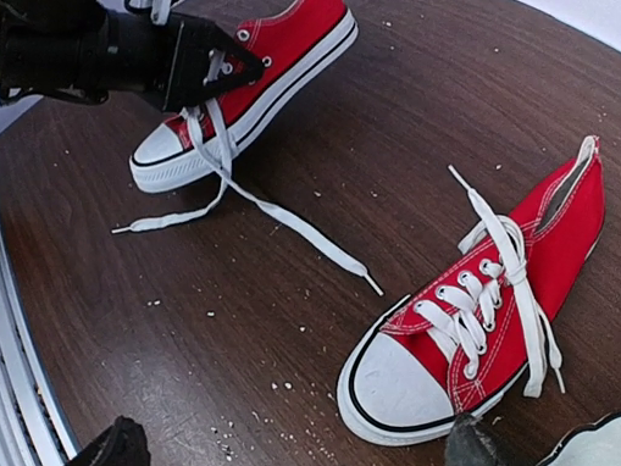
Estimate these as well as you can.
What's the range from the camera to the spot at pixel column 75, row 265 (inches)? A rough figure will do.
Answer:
It's roughly 14 inches from the lens.
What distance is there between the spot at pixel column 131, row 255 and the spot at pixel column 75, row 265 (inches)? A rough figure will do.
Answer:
3 inches
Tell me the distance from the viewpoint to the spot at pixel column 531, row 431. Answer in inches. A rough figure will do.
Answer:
Its depth is about 9 inches.
